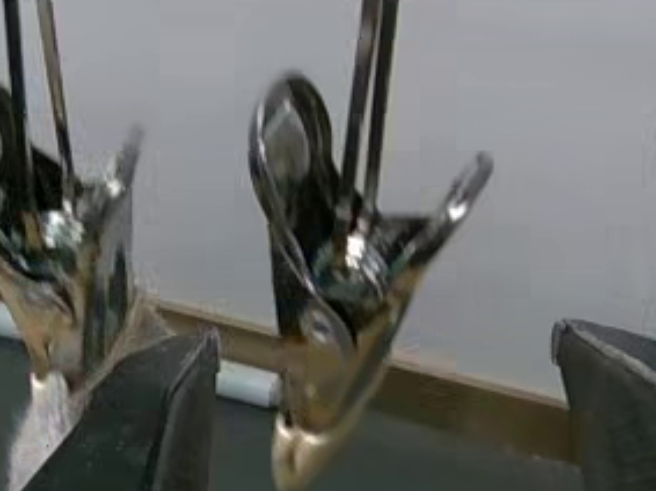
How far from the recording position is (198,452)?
0.295 feet

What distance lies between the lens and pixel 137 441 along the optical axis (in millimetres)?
75

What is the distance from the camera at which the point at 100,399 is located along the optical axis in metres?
0.083

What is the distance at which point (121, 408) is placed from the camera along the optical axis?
8.0cm
